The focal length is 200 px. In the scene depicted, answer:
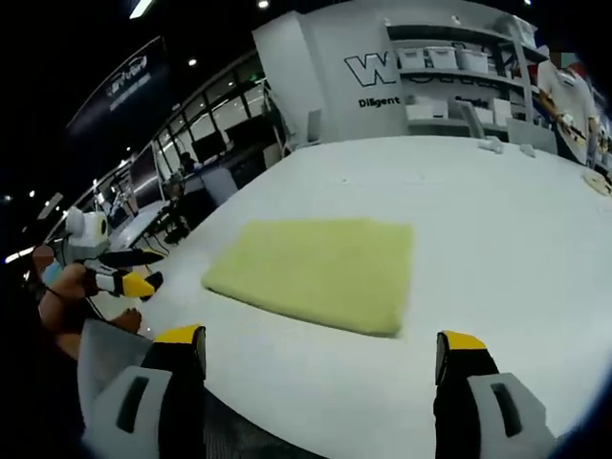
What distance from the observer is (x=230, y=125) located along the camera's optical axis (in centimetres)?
336.9

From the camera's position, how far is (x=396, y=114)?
207.7cm

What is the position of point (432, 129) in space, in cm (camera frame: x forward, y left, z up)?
(178.1, -132.2, 126.1)

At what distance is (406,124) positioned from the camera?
5.377 ft

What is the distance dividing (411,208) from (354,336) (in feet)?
0.935

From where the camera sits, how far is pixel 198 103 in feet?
10.368

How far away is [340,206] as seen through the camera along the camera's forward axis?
45.7 centimetres

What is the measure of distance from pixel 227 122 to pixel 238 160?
2.168m

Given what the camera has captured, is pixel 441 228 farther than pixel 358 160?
No

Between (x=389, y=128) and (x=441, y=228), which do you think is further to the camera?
(x=389, y=128)

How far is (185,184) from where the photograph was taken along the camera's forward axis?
231.1 cm

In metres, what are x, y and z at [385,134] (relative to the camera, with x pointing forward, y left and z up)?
(2.287, -0.904, 1.387)

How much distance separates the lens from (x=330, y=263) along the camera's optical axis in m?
0.321

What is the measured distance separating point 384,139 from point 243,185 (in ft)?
5.803

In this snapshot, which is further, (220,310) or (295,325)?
(220,310)

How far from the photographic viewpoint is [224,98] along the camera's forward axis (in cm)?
301.5

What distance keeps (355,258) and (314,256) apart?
72mm

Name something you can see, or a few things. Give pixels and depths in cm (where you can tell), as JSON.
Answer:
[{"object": "garment", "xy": [320, 268], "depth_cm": 31.7}, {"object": "table", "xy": [497, 220]}]
